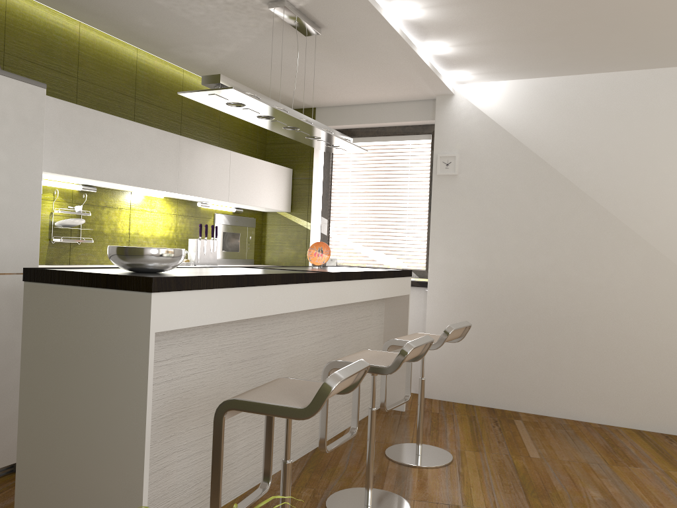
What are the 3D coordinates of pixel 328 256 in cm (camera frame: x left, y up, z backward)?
(7, -2, -427)

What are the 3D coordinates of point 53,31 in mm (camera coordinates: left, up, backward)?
(1805, 1411, -3718)

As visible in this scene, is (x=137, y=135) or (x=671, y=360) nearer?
(x=137, y=135)

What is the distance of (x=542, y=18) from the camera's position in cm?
364

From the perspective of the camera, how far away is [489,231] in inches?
195

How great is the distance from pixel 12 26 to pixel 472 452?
384 cm

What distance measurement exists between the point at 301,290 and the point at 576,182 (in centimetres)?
277

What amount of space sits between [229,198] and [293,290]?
2.19 metres

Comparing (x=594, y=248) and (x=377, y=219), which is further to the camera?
(x=377, y=219)

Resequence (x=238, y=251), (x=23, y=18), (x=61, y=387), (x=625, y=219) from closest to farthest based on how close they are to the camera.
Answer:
(x=61, y=387) < (x=23, y=18) < (x=625, y=219) < (x=238, y=251)

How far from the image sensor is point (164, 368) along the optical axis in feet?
7.93

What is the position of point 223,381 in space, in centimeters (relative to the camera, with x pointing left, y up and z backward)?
(55, -61, -279)

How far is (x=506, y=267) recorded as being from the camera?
490cm

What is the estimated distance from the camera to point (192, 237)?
504cm

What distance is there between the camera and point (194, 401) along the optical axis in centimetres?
260

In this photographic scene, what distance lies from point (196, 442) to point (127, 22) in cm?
269

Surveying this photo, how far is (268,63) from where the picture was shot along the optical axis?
4.49 metres

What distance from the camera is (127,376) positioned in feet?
6.83

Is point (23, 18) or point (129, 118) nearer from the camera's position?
point (23, 18)

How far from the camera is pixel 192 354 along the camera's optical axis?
2.57m

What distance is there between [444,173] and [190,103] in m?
2.25

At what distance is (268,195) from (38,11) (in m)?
2.41

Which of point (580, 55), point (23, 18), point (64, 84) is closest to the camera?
point (23, 18)
